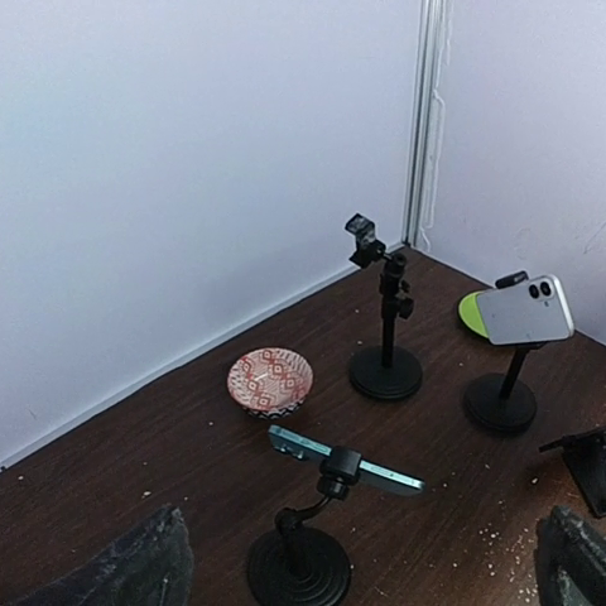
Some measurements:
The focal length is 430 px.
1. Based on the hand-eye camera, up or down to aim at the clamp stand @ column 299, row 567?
down
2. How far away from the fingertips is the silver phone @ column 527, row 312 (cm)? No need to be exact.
40
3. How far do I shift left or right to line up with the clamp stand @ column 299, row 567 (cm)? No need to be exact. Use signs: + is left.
6
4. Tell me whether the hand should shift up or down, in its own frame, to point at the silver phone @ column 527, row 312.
down
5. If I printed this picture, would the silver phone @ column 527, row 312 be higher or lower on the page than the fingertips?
Higher
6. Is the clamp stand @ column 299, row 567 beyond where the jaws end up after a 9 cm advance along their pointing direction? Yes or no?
Yes
